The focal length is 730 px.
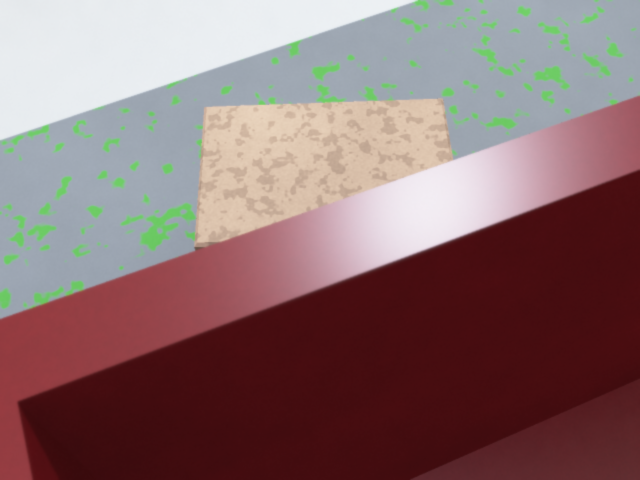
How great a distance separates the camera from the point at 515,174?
0.295 ft

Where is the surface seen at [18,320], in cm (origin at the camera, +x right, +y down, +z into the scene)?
(-3.3, 0.9, 8.0)

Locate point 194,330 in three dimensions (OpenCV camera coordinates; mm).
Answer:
(-14, 10, 79)

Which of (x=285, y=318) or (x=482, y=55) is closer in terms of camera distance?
(x=285, y=318)

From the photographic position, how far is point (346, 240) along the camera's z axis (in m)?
0.085

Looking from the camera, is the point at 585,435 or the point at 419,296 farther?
the point at 585,435

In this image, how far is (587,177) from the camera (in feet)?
0.293

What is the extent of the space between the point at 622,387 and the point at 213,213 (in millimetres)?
119

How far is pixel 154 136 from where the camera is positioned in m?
0.252

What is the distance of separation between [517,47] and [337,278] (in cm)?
21.7

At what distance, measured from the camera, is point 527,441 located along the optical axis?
189 mm

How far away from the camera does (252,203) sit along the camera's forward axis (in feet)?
0.594

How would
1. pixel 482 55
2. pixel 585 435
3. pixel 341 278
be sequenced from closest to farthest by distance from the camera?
1. pixel 341 278
2. pixel 585 435
3. pixel 482 55

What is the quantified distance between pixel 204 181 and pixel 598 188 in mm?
115

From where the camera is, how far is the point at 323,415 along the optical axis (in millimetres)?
117

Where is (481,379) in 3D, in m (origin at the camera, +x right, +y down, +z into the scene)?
(0.031, 0.026, 0.137)

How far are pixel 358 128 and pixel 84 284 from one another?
0.096 metres

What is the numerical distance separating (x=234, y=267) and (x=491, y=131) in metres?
0.185

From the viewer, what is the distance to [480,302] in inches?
4.13

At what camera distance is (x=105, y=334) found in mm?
79

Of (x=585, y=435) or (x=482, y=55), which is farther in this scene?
(x=482, y=55)

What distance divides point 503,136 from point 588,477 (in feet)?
0.380

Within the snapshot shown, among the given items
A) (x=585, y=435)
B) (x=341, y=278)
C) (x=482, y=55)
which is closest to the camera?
(x=341, y=278)
